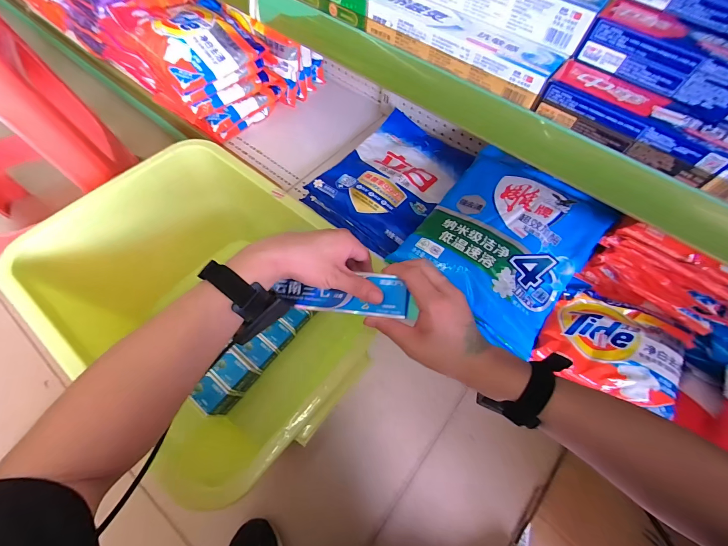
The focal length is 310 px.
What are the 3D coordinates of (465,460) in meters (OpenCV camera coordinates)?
(0.194, 0.356, 0.584)

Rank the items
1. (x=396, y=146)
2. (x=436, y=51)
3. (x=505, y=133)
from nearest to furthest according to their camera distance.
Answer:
(x=436, y=51)
(x=396, y=146)
(x=505, y=133)

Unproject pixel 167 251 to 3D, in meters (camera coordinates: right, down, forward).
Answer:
(-0.376, -0.040, 0.589)

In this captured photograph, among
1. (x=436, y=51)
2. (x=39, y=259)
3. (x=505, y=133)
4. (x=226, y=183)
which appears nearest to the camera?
(x=436, y=51)

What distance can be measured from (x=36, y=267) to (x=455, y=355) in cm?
59.0

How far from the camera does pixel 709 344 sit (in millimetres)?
477

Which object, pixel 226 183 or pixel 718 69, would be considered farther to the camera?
pixel 226 183

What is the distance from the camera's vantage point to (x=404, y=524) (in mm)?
533

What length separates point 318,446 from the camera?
22.54 inches

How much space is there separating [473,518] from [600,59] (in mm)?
688

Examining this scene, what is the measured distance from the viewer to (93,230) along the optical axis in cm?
49.6

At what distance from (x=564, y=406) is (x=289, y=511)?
0.507 metres

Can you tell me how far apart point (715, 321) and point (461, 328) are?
1.441 ft

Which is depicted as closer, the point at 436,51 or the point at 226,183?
the point at 436,51

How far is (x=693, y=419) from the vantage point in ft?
1.537

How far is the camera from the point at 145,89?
80.7cm

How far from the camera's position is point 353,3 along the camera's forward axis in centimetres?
33.7

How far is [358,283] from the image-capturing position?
0.347m

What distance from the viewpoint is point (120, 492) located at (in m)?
0.255

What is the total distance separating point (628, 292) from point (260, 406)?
2.264 ft

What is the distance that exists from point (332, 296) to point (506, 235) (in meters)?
0.316

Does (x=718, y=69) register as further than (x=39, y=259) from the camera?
No

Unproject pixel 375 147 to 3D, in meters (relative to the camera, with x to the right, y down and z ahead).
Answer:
(0.025, -0.289, 0.707)
